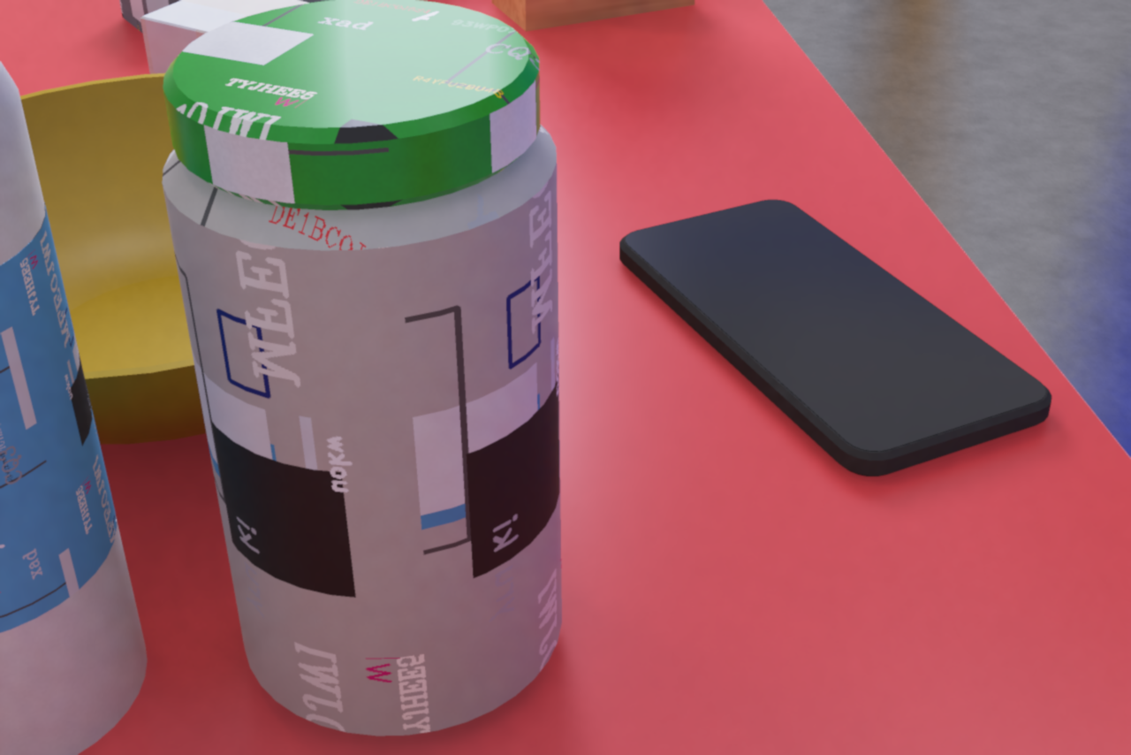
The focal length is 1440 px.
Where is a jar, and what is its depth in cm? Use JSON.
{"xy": [375, 351], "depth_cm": 25.3}
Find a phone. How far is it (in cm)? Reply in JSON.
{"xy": [834, 337], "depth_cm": 43.4}
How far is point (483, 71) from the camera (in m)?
0.255
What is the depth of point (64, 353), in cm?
27.8
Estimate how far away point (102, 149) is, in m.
0.493
